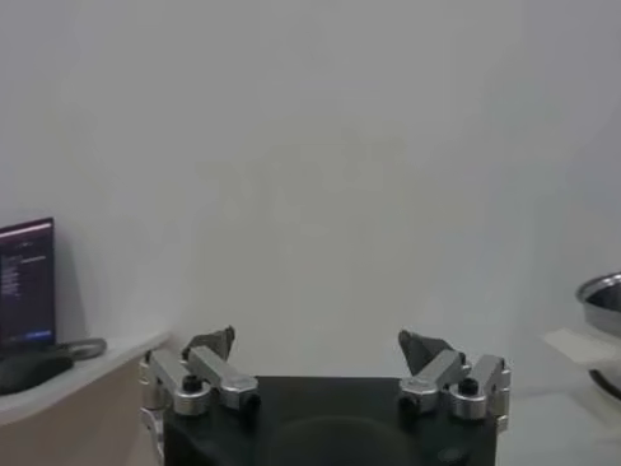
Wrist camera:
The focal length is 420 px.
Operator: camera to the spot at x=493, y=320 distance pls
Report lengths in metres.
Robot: Estimated at 0.694 metres.
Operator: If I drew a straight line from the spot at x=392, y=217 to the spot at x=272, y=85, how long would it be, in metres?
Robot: Somewhere around 0.307 metres.
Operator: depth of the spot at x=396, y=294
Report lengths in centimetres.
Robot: 71.5 centimetres or so.
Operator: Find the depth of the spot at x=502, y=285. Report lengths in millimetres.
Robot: It's about 690 millimetres away.
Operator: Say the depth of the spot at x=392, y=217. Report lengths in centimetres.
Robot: I'd estimate 71.0 centimetres.
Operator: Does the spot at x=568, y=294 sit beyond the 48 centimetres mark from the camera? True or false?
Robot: true
